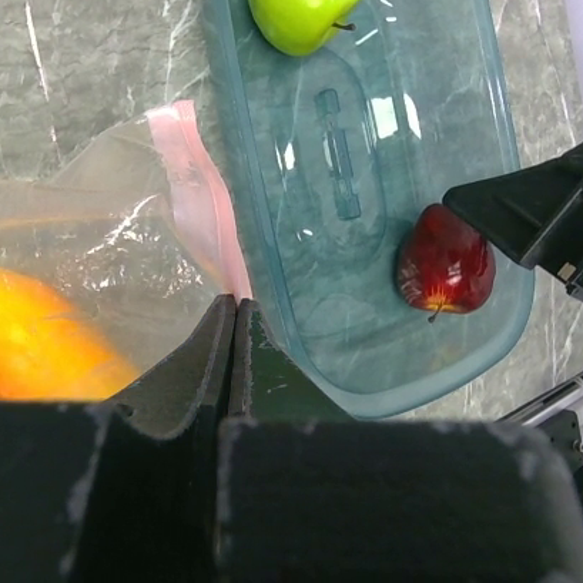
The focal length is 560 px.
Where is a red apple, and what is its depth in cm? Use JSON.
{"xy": [446, 265], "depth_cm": 42.7}
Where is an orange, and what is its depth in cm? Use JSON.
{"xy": [3, 327], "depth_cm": 24.7}
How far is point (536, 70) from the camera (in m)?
0.605
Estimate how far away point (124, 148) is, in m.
0.364
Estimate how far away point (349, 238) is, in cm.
45.5
